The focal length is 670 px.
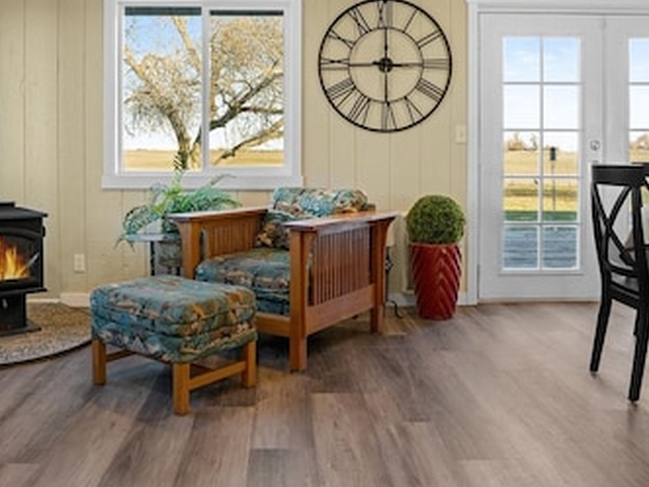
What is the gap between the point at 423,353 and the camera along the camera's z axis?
11.8 feet

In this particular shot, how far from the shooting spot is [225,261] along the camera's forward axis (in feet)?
11.5

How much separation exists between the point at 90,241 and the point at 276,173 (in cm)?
134

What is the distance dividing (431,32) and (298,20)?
908 mm

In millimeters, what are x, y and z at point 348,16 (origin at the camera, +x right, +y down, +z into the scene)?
(164, -1540, 4391)

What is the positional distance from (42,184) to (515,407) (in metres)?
3.30

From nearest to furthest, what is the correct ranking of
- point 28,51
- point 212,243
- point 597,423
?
1. point 597,423
2. point 212,243
3. point 28,51

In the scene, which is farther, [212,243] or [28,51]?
[28,51]

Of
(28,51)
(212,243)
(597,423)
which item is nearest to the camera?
(597,423)

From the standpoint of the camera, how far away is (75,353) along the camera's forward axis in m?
3.50

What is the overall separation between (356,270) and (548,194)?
1663mm

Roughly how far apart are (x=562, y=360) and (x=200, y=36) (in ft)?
9.83

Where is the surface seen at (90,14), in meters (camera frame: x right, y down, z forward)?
(-1.58, -1.54, 4.32)

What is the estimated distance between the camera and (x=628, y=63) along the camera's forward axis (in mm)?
4538

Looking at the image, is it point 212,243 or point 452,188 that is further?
point 452,188

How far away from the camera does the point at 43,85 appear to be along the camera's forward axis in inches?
172

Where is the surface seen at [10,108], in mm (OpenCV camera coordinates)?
(-2118, -912, 4374)

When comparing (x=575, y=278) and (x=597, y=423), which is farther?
(x=575, y=278)

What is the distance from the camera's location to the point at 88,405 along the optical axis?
2803 mm

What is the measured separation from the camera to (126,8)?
439 centimetres

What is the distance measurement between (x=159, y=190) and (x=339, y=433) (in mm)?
2265

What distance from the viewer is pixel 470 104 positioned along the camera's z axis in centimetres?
451

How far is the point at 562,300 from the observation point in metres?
4.75
